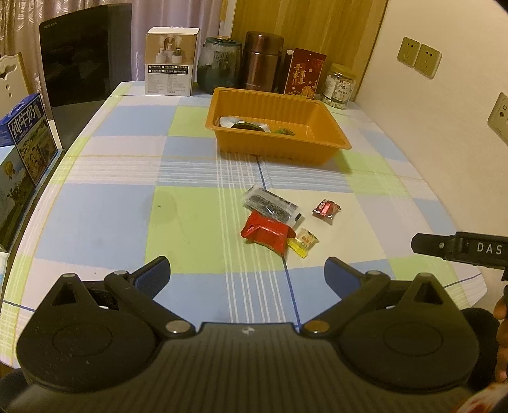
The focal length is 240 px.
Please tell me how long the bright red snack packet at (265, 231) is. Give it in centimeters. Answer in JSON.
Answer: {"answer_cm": 5.8}
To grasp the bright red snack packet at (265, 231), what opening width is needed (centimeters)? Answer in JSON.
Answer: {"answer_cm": 3.5}
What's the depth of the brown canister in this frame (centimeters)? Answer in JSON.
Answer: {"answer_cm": 55.6}
